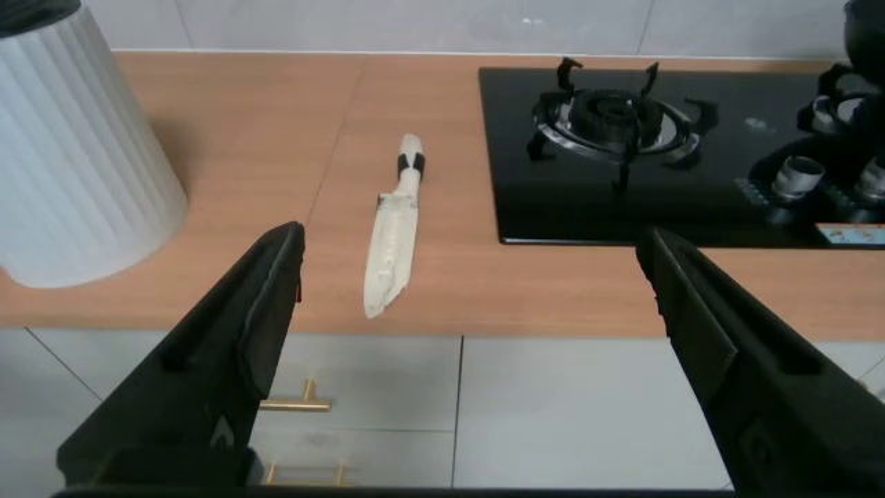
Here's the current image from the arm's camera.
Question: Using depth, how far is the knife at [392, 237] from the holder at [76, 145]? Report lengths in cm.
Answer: Estimated: 25.1 cm.

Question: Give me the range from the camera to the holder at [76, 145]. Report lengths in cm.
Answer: Roughly 33.8 cm from the viewpoint.

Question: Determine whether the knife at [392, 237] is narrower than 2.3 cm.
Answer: No

